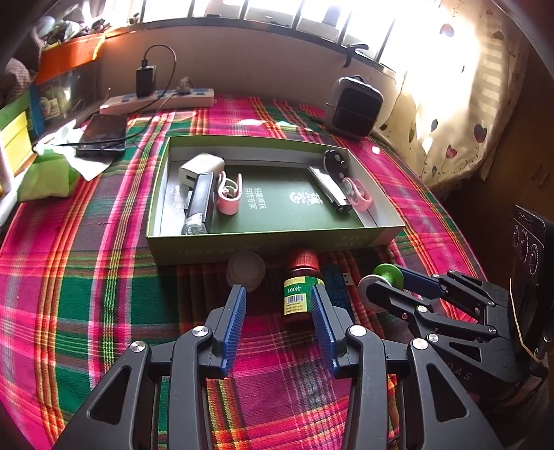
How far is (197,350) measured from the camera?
6.8 cm

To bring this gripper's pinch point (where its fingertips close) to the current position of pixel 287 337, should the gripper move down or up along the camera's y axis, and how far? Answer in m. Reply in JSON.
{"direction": "down", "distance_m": 0.037}

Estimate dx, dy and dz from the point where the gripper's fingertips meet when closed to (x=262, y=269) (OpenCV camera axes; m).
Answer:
(-0.009, -0.011, 0.019)

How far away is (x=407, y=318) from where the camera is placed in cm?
11.9

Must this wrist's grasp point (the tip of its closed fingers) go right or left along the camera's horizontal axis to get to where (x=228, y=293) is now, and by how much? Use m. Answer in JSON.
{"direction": "left", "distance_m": 0.034}

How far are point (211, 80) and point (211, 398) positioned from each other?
0.627m

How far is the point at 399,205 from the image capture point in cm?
29.2

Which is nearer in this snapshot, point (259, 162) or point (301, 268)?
point (301, 268)

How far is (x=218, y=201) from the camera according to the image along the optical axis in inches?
7.33

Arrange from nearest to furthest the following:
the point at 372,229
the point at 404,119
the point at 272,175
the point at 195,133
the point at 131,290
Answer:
1. the point at 131,290
2. the point at 372,229
3. the point at 272,175
4. the point at 195,133
5. the point at 404,119

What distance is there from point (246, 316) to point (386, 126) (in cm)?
72.0

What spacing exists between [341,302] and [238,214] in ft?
0.390

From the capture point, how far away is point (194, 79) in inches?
16.59

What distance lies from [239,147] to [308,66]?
0.441 m

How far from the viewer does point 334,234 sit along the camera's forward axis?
171mm

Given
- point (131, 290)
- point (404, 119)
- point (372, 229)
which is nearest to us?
point (131, 290)

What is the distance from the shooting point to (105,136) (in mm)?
206

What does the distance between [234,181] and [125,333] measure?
0.594 feet

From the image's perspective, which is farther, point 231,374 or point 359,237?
point 359,237

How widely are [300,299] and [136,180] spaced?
0.211m

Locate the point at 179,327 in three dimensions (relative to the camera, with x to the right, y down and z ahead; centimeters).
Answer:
(-6.5, 6.2, 12.4)

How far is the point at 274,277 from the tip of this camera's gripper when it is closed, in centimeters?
3.7

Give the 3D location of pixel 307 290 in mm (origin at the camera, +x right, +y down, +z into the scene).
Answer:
(20, 35, 133)

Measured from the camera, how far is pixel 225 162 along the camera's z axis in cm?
24.1

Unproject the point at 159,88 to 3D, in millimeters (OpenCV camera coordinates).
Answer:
(-312, -393, 406)

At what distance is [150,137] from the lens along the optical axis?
0.827ft

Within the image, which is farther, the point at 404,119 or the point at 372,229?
the point at 404,119
